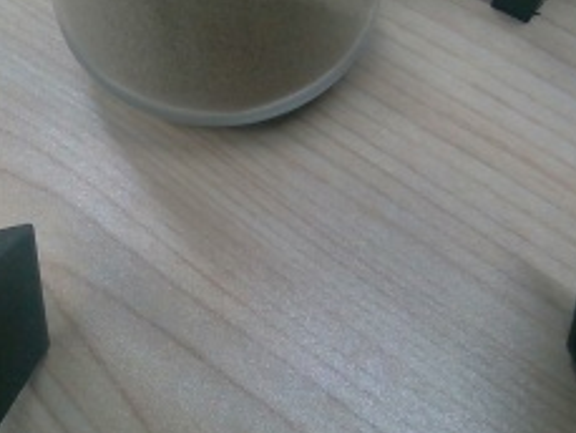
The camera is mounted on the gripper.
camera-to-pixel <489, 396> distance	0.074 m.
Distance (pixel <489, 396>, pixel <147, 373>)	0.046 m.
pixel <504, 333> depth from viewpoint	0.078 m.
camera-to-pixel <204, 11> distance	0.063 m.
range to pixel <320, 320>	0.078 m.
